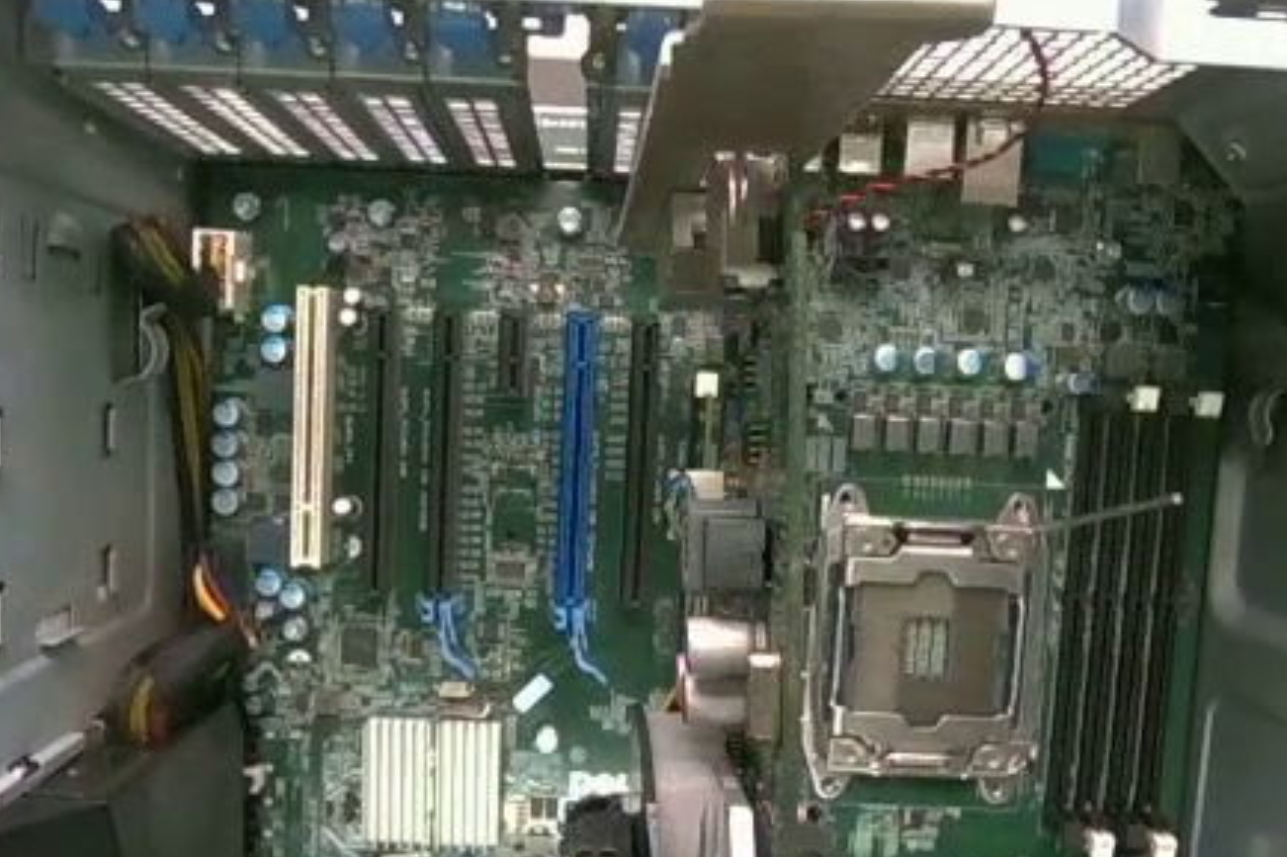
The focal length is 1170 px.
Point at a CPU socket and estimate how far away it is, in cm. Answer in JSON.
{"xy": [929, 609], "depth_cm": 37.5}
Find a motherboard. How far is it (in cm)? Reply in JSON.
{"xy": [541, 484], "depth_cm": 37.1}
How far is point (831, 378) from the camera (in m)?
0.370
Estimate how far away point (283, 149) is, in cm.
33.6
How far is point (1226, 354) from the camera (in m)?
0.372
